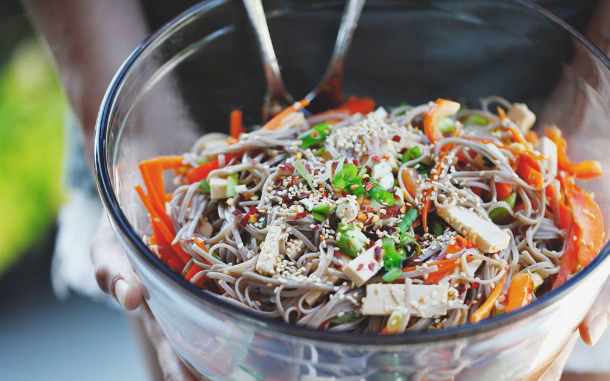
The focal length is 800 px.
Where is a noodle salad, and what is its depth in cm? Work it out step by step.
Position in the image: (377, 214)
Opposite edges: (150, 217), (600, 214)
Size in pixels = sqrt((600 - 150)**2 + (217 - 214)**2) = 450 px
Actual size ~ 21.2 cm
Depth = focal length * actual size / size in pixels = 800 * 21.2 / 450 = 37.7 cm
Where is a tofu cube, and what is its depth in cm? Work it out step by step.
Position in the image: (409, 299)
Opposite edges: (365, 299), (459, 302)
Size in pixels = sqrt((459 - 365)**2 + (302 - 299)**2) = 94 px
Actual size ~ 3.9 cm
Depth = focal length * actual size / size in pixels = 800 * 3.9 / 94 = 33.2 cm
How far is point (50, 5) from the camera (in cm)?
49.4
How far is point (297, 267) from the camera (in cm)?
35.8
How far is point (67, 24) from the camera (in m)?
0.49
